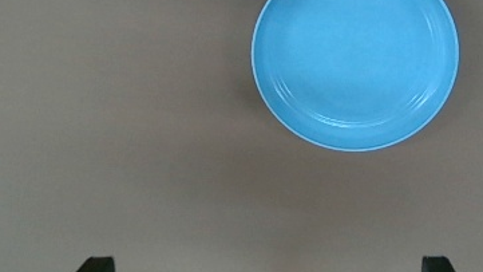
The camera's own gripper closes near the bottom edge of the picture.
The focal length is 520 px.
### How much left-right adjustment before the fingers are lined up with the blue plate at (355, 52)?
right by 6.2 centimeters

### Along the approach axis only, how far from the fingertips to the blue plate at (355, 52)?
~35.7 centimeters

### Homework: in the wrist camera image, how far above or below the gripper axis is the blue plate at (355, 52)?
up by 5.0 centimeters

